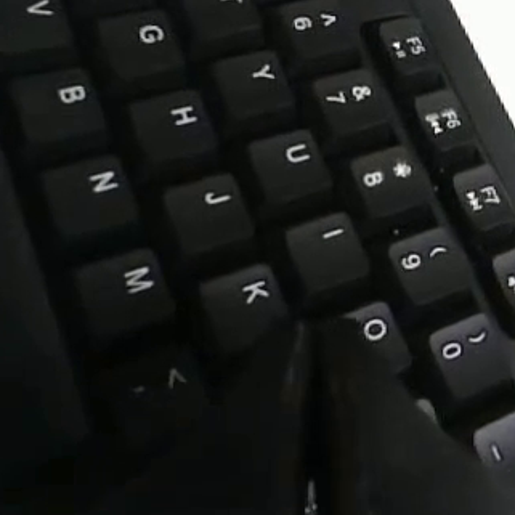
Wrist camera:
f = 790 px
Horizontal and vertical move so the jaws point at the keyboard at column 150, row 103? A rough figure will do.

31 millimetres to the left, then 36 millimetres up.

Give the along-axis distance from the fingertip plane to the keyboard. A rough figure will do.

Roughly 51 millimetres.

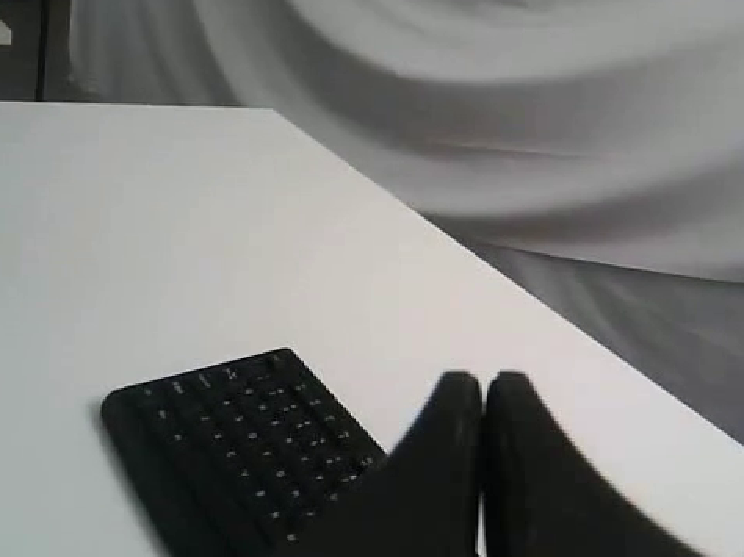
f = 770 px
Give the along-axis distance from the fingertip plane to the keyboard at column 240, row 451. A rough figure will do.

Roughly 322 millimetres.

